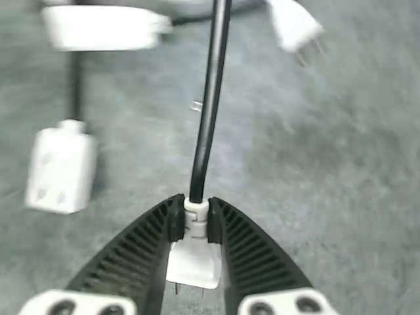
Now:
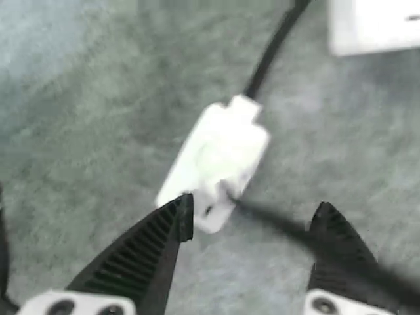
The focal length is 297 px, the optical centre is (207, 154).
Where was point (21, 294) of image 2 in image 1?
out of view
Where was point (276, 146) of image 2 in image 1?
[120, 175]
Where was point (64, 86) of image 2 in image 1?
out of view
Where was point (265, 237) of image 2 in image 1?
hidden
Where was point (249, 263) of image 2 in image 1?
hidden
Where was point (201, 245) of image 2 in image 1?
hidden
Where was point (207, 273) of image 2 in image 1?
hidden
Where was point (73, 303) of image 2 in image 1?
on the gripper
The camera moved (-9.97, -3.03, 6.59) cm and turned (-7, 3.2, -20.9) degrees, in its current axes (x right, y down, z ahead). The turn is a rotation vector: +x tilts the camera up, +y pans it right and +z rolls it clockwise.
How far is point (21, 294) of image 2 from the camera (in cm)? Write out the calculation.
Match in image 1: out of view, so can't triangulate
Estimated depth ≈ 15.5 cm
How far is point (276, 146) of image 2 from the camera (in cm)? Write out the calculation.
Match in image 1: (120, 175)
Lens distortion: small
With the camera's turn undone = (120, 175) rotated by (7, -3.2, 20.9) degrees = (106, 103)
Parallax in x = 106 − 276 = -170 px
Pixels from centre = 106 − 207 = -101 px
Depth = (focal length × move right − pixels from centre × move ahead) / parallax = (297 × (-9.97) − (-101) × 6.59) / (-170) = (-2961.09 − (-665.59)) / (-170) = -2295.5 / (-170) = 13.5 cm
